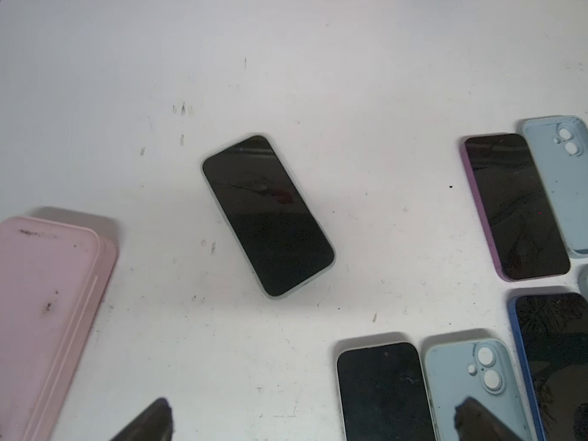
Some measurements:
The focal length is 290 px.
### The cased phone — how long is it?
About 14.7 cm, I think.

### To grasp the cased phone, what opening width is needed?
It measures about 7.0 cm.

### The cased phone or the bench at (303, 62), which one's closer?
Closer: the cased phone

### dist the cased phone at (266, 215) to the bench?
Somewhere around 19.3 cm.

